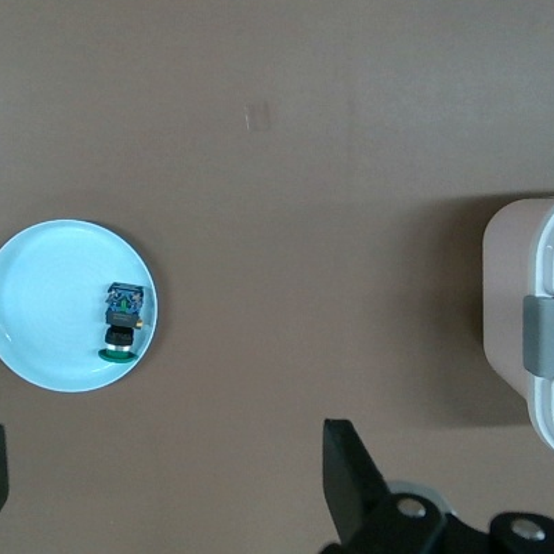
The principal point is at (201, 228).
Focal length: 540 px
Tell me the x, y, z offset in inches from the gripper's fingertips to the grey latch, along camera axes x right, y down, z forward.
11.2, 0.8, 9.9
